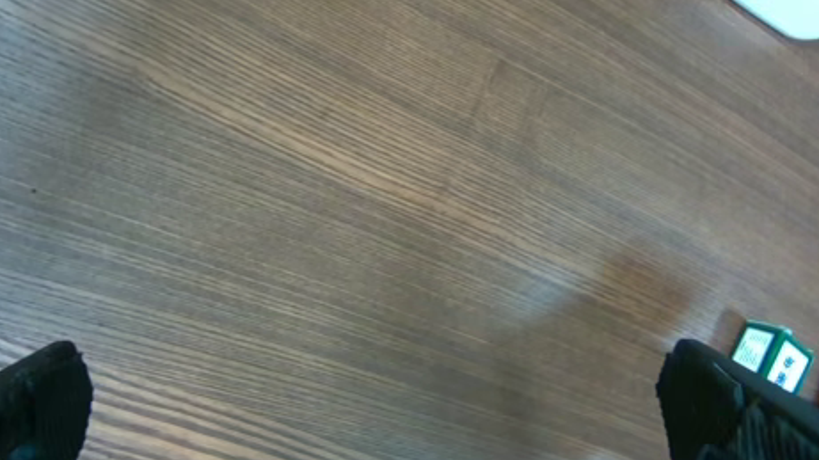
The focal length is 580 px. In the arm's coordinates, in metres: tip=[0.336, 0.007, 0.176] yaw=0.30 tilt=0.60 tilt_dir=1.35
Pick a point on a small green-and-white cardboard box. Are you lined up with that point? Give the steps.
Small green-and-white cardboard box: at (770, 352)
Spot straight below the gripper: (245, 260)
Offset right in the image ≈ 0.317 m
Offset up in the image ≈ -0.061 m
Image right, in the arm's axes = (cos(yaw), sin(yaw)) = (cos(0.30), sin(0.30)) = (0.955, 0.296)
Image up, in the arm's axes = (-sin(yaw), cos(yaw)) = (-0.296, 0.955)
Move = offset right * image right + offset up * image up = 0.317 * (0.955, 0.296) + (-0.061) * (-0.296, 0.955) = (0.321, 0.036) m
New position = tip + move = (0.336, 0.007) + (0.321, 0.036) = (0.657, 0.043) m
Distance to move = sqrt(0.321^2 + 0.036^2) = 0.323 m
Lined up (within 0.02 m)? 0.323 >= 0.02, so no
